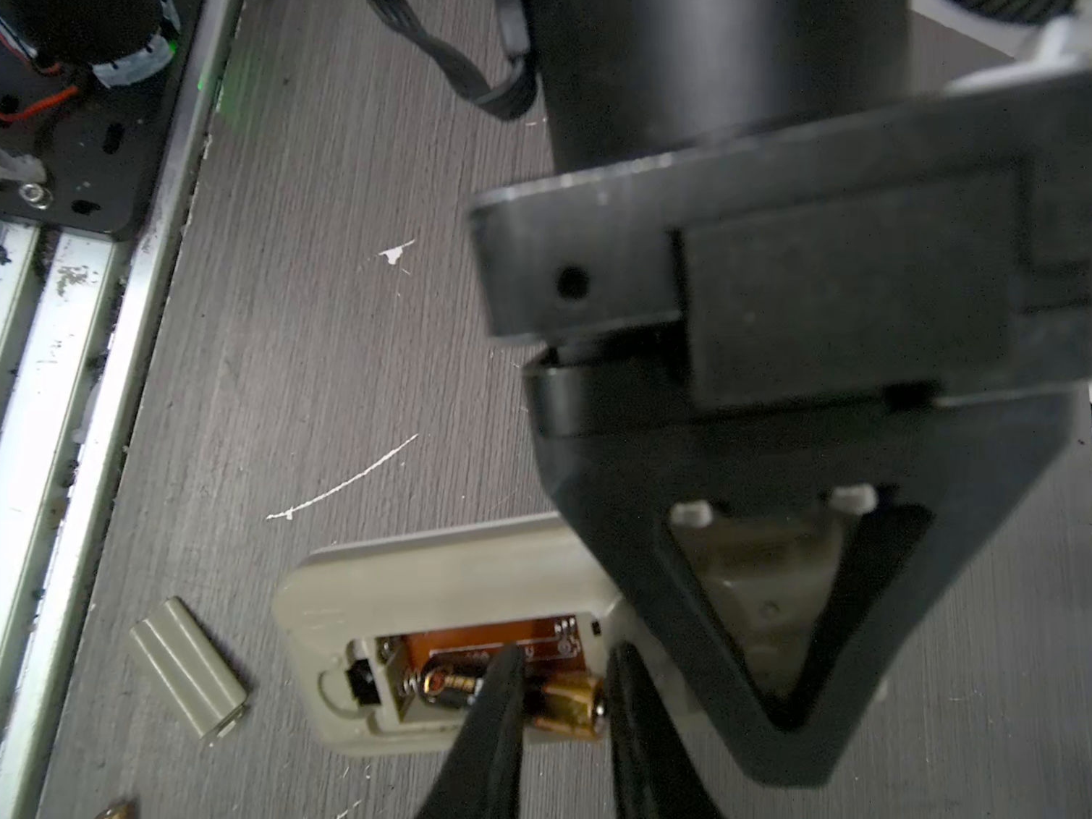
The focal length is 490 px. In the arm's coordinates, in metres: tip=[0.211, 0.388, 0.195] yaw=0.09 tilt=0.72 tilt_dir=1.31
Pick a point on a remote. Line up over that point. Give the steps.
Remote: pixel (435, 576)
Where the gripper would land: (553, 655)
Error right in the image ≈ -0.025 m
Error up in the image ≈ 0.015 m
Image right, in the arm's axes = (cos(yaw), sin(yaw)) = (cos(0.09), sin(0.09)) = (0.996, 0.090)
Image up, in the arm's axes = (-sin(yaw), cos(yaw)) = (-0.090, 0.996)
Move = error right × image right + error up × image up = -0.025 × (0.996, 0.090) + 0.015 × (-0.090, 0.996) = (-0.026, 0.013) m
Goal = tip + move = (0.211, 0.388) + (-0.026, 0.013) = (0.185, 0.401) m
Length of the move = √((-0.026)² + 0.013²) = 0.029 m
Already lined up (within 0.02 m)? 0.029 ≥ 0.02, so no
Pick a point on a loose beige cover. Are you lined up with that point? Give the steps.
Loose beige cover: pixel (187, 660)
Where the gripper would land: (553, 655)
Error right in the image ≈ -0.122 m
Error up in the image ≈ -0.037 m
Image right, in the arm's axes = (cos(yaw), sin(yaw)) = (cos(0.09), sin(0.09)) = (0.996, 0.090)
Image up, in the arm's axes = (-sin(yaw), cos(yaw)) = (-0.090, 0.996)
Move = error right × image right + error up × image up = -0.122 × (0.996, 0.090) + (-0.037) × (-0.090, 0.996) = (-0.118, -0.048) m
Goal = tip + move = (0.211, 0.388) + (-0.118, -0.048) = (0.093, 0.340) m
Length of the move = √((-0.118)² + (-0.048)²) = 0.127 m
Lined up (within 0.02 m)? 0.127 ≥ 0.02, so no
